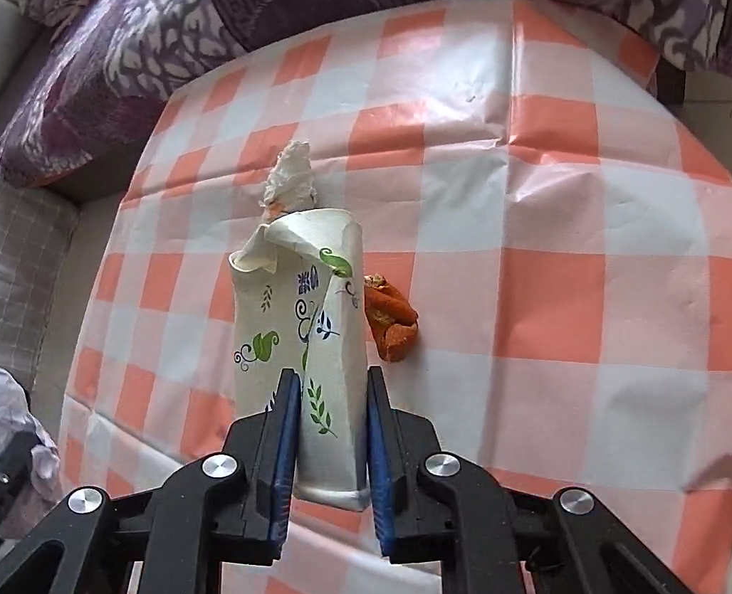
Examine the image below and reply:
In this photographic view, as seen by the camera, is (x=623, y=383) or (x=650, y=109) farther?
(x=650, y=109)

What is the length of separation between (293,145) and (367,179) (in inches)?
2.24

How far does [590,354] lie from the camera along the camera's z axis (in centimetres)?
19.0

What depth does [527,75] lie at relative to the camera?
251 mm

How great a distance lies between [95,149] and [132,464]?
717mm

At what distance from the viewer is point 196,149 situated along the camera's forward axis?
0.40 meters

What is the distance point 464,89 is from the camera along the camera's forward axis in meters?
0.27

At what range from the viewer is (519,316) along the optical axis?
0.21 metres

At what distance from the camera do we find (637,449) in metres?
0.17

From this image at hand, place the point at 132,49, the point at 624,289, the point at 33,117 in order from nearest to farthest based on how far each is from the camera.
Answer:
the point at 624,289 → the point at 132,49 → the point at 33,117

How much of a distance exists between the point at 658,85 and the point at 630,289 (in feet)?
1.30

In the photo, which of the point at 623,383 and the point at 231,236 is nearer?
the point at 623,383

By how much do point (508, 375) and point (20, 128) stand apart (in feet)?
4.38

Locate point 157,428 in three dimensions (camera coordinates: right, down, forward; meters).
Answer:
(-0.175, 0.115, 0.333)

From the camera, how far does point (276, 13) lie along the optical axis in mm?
394

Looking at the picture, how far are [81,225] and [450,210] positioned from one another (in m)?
1.38

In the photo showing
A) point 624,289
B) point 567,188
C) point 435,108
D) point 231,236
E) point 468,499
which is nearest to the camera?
point 468,499

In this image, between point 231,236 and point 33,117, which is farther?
point 33,117

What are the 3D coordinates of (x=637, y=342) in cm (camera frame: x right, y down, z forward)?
(12.9, 2.3, 17.9)

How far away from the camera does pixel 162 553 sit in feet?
0.17

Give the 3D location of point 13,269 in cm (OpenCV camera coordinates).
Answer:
(-110.6, -7.1, 105.8)

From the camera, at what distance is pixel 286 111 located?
346 mm

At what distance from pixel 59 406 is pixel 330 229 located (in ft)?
4.11
